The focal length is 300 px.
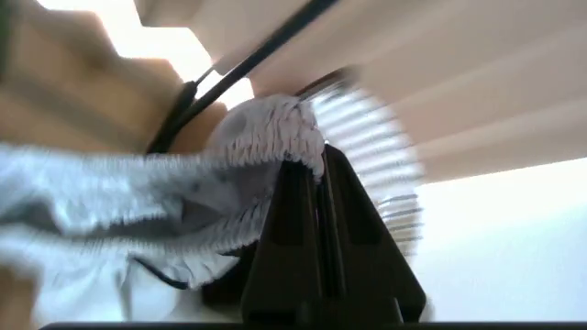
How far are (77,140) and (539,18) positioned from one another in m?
0.95

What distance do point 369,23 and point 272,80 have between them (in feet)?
1.07

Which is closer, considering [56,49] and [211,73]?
[56,49]

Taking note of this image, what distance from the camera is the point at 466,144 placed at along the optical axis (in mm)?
904

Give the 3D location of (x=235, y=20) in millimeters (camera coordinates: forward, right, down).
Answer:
(731, -140, -359)

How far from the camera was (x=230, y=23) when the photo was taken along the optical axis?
742 millimetres

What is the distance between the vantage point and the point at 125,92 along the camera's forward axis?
25.64 inches

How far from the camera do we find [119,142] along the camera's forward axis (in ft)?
2.08

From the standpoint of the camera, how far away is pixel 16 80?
20.95 inches

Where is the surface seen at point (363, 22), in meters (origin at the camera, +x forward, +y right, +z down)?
(0.683, 0.164, -0.331)

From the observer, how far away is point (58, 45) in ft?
1.90

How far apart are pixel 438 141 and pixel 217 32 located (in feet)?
2.33

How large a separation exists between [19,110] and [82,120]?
9.2 cm

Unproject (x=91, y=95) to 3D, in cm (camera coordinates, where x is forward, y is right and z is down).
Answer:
(60.5, -40.9, -14.5)

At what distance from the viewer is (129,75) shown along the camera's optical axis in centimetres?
65.9

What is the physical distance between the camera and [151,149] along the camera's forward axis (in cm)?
68.7

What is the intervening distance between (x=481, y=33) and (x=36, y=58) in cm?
90.6

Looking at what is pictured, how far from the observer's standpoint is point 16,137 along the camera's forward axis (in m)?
0.52

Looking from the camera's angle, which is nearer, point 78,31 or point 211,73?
point 78,31

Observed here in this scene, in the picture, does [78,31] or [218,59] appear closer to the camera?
[78,31]

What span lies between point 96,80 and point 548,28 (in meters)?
0.94
